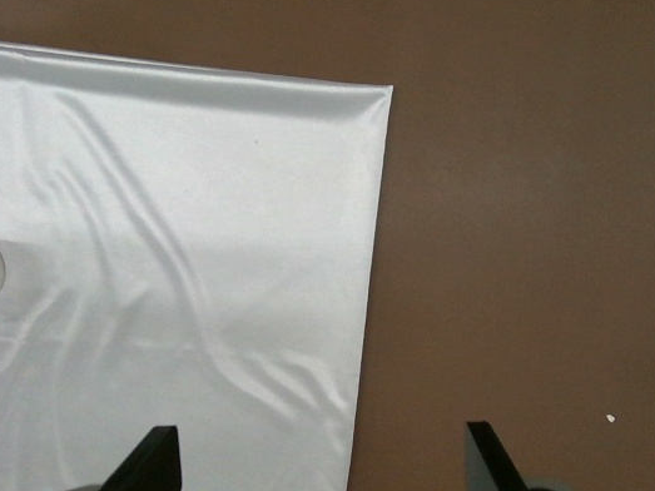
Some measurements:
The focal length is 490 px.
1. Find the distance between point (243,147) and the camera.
568 mm
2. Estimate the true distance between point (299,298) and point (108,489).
456 mm
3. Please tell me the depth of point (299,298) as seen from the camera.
572 mm
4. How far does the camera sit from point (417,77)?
549 mm
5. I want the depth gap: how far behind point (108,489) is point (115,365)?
480 mm
